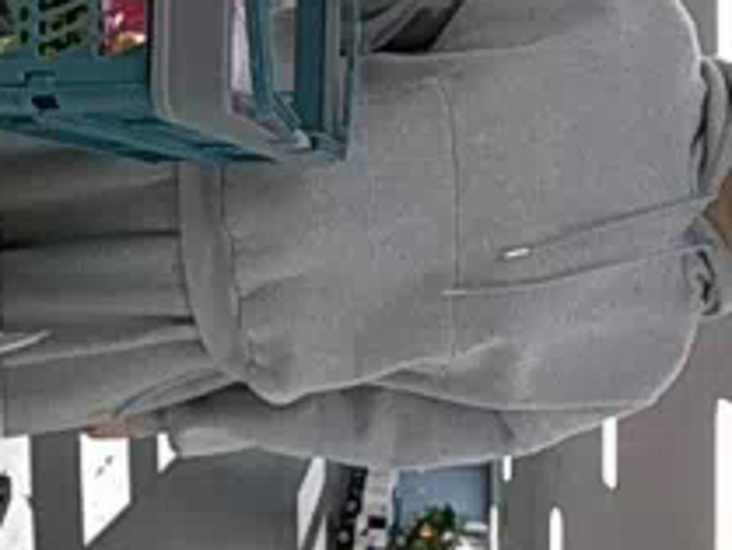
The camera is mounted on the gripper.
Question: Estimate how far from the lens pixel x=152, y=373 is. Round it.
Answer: The depth is 72 cm.

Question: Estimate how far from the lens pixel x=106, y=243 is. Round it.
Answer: The depth is 66 cm.

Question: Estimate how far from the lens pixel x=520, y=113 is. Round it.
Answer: The depth is 68 cm.

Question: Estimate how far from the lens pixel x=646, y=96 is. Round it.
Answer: The depth is 70 cm.

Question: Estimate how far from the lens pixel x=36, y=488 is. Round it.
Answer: The depth is 213 cm.

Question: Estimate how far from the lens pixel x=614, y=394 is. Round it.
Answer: The depth is 76 cm.

